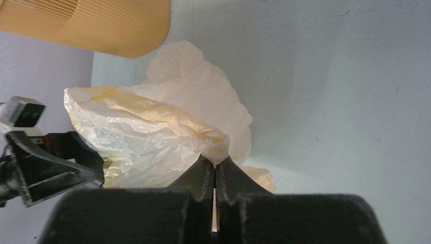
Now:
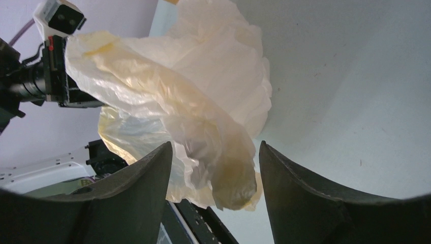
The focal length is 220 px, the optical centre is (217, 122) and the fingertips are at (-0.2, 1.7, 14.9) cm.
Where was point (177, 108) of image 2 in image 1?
[187, 130]
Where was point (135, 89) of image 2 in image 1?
[150, 120]
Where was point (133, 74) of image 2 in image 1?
[149, 109]
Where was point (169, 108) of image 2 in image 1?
[180, 130]
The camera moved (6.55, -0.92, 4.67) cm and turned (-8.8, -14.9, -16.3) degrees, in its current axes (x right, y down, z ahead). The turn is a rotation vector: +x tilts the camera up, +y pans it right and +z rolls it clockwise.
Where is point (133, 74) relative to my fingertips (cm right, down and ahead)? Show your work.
Match in image 1: (149, 109)
Lens distortion: small
Corrected for the turn = (149, 109) rotated by (8.8, 14.9, 16.3) degrees = (218, 66)
Disparity in x = 218 - 133 = 85 px
Pixels from centre = 218 - 217 = 1 px
Depth = (focal length * move right - pixels from centre * move ahead) / disparity = (220 * 6.55 - 1 * 4.67) / 85 = (1441 - 4.67) / 85 = 1436.33 / 85 = 16.9 cm
Right of the camera = (x - centre x) * depth / focal length = (133 - 217) * 16.9 / 220 = -6.5 cm
Down from the camera = (y - centre y) * depth / focal length = (74 - 122) * 16.9 / 220 = -3.7 cm
From the fingertips = (right, down, depth) - fingertips = (-6.5, -3.7, 16.9) - (-0.2, 1.7, 14.9) = (-6.3, -5.4, 2.0) cm
If I closed now, would that point be between the fingertips? no
